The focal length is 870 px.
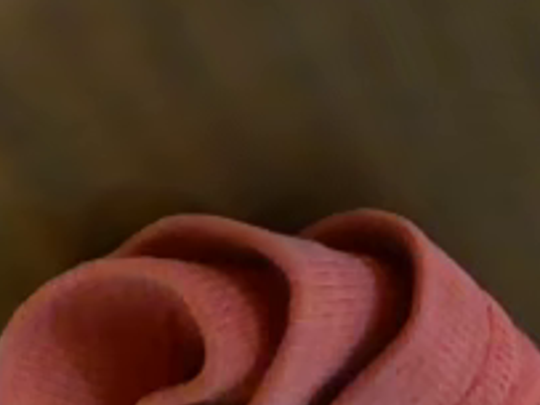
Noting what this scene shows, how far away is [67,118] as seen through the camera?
0.226 feet

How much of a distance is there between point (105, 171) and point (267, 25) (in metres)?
0.018

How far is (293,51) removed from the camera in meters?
0.072

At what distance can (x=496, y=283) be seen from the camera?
3.74 inches

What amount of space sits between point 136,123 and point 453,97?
0.029 meters

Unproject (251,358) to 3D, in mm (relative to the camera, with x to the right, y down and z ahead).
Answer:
(-2, 14, 79)

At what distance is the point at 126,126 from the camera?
2.79 inches

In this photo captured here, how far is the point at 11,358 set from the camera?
7.5 centimetres

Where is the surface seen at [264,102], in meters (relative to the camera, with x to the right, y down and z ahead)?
(-0.001, -0.008, 0.074)

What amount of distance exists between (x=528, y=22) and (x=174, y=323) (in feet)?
0.134

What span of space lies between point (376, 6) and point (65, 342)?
40mm

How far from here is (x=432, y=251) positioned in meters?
0.083

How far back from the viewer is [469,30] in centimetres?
7.7

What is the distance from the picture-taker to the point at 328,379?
0.083m

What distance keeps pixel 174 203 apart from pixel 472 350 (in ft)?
0.115

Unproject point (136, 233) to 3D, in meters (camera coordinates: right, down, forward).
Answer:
(-0.012, 0.003, 0.076)

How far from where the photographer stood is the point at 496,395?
0.310ft
